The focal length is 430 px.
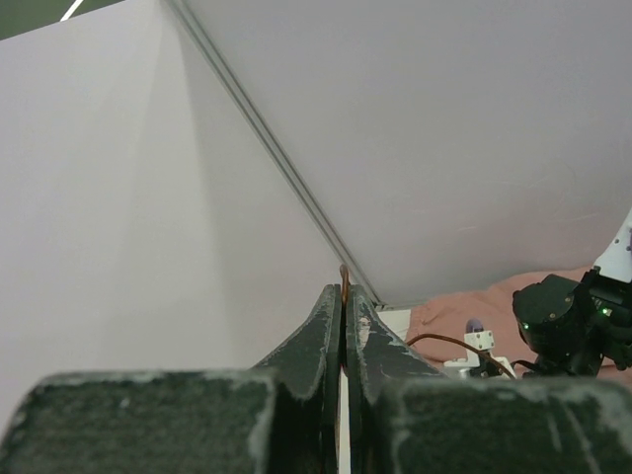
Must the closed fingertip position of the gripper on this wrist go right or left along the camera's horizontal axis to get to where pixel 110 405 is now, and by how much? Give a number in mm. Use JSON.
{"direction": "left", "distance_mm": 26}

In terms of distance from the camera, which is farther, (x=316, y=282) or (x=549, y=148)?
(x=316, y=282)

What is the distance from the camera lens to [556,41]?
67.5cm

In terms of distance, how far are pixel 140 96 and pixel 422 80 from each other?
541 mm

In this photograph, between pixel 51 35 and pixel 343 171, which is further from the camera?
pixel 343 171

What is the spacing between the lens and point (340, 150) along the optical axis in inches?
39.63

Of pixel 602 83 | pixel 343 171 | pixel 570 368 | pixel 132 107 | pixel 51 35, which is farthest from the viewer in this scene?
pixel 343 171

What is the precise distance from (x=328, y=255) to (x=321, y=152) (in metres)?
0.291

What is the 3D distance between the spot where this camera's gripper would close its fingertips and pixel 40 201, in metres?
0.691

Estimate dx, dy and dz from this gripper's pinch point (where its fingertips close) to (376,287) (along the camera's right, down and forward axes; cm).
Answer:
(17.0, 13.0, 109.7)

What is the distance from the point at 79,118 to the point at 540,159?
84.4 cm

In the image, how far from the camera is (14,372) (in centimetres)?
62.5

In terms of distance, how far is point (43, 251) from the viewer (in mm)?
677

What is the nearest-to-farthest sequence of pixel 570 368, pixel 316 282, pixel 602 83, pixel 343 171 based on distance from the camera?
pixel 570 368, pixel 602 83, pixel 343 171, pixel 316 282

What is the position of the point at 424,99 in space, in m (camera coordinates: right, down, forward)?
(0.217, -0.276, 0.838)

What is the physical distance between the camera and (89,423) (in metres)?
0.033

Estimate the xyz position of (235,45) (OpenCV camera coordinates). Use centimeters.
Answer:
(-17.6, -42.2, 95.8)

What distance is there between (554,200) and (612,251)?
1.508 ft

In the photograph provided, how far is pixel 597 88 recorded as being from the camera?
686 mm

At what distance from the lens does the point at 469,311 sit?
950 mm

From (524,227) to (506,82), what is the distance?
0.329 m

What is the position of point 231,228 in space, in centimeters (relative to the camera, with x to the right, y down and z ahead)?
(-18.1, -1.8, 94.9)

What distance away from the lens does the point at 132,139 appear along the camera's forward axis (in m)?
0.812

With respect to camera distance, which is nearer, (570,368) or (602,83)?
(570,368)

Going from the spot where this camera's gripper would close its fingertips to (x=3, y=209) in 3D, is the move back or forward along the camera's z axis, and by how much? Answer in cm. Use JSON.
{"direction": "forward", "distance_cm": 49.9}

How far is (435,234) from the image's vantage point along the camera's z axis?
3.394 ft

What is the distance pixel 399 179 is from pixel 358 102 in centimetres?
20.0
